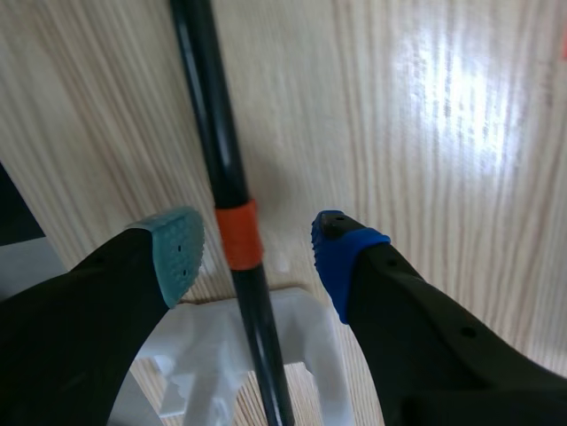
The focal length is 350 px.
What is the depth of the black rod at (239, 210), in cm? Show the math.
Actual size ≈ 1.2 cm
Endpoints: (215, 216), (254, 207)
Size in the image = √((254 − 215)² + (216 − 207)²) = 40 px
Distance from the camera = focal length × actual size ÷ size in the image = 350 × 1.2 ÷ 40 = 10.5 cm
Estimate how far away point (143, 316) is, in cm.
8.0
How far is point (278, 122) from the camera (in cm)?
11.9
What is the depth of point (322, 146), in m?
0.123
